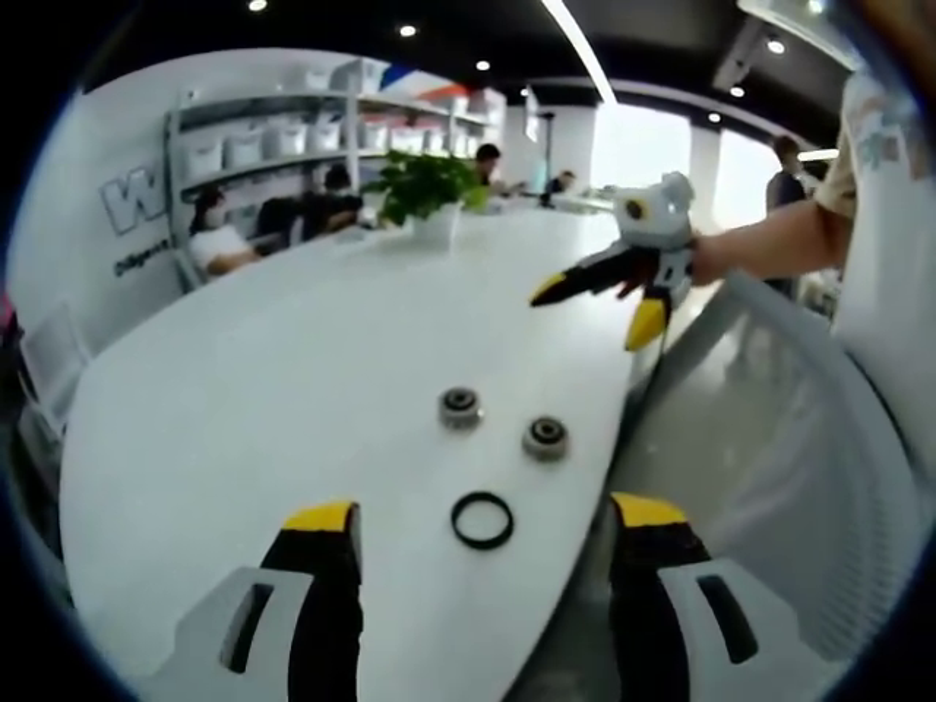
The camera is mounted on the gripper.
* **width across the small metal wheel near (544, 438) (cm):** 3.9
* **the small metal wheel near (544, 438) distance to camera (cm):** 25.4
